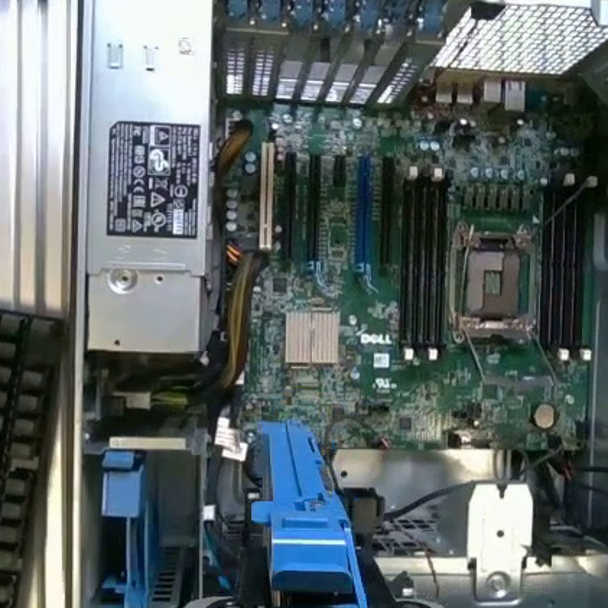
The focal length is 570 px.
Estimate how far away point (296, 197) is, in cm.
47.3
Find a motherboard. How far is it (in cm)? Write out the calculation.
Location: (423, 267)
Endpoints: (410, 109), (410, 448)
Span in the image = 448 - 109 = 339 px
Real span ≈ 28.9 cm
Distance = focal length · real span / span in the image = 570 · 28.9 / 339 = 48.6 cm
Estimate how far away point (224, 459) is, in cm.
46.7
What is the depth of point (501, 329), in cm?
48.3
